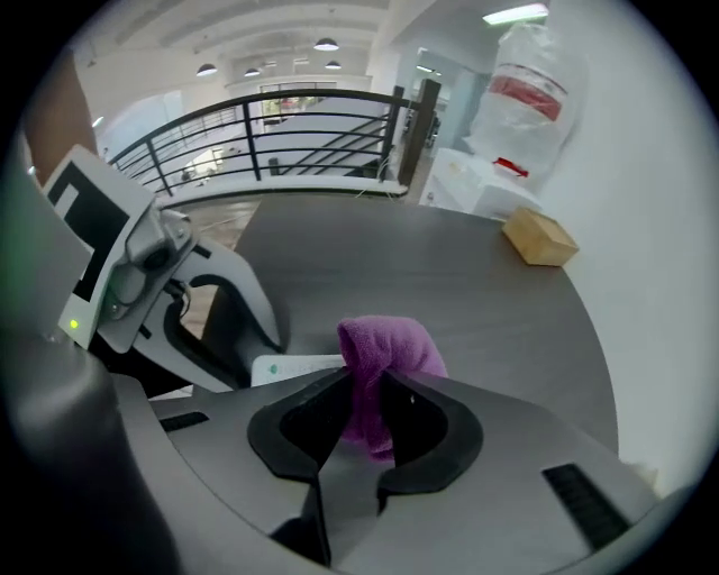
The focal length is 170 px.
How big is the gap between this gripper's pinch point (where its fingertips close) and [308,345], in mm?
74

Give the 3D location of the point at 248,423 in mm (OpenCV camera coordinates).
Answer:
(-41, 49, 42)

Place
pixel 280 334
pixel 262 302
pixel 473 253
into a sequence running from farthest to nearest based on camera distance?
1. pixel 473 253
2. pixel 280 334
3. pixel 262 302

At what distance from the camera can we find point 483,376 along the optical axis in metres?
0.160

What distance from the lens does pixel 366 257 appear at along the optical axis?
0.236m

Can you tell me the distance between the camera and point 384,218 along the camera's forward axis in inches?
11.67

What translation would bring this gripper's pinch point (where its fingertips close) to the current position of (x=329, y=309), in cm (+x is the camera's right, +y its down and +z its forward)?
(-3.3, -2.4, 7.9)

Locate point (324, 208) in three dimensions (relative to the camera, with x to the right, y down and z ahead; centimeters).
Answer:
(-7.6, -13.9, 29.2)

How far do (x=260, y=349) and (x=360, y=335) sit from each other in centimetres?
11.5

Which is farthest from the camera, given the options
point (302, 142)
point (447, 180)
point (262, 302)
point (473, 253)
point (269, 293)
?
point (302, 142)

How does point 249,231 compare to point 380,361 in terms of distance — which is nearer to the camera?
point 380,361

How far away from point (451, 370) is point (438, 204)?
0.531 metres

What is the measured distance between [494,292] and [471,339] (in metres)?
0.108

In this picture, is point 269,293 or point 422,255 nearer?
point 269,293

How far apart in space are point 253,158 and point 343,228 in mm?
2220

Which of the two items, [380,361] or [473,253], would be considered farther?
[473,253]

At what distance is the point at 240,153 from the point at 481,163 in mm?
2420

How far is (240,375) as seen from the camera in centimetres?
13.0

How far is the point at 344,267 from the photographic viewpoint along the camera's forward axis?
0.725 feet

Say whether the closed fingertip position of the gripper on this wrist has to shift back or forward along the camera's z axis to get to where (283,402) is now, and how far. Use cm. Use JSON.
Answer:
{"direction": "back", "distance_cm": 4.7}

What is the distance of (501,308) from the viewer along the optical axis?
0.220 m

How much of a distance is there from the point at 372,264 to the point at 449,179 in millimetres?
447

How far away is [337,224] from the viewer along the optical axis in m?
0.270

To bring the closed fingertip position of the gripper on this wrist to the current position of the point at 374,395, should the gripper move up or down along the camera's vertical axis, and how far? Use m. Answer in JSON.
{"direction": "down", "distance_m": 0.022}

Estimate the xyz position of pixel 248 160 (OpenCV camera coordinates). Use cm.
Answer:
(-139.0, -148.0, 151.1)

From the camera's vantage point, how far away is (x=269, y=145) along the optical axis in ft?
5.022

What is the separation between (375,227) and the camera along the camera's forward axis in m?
0.279
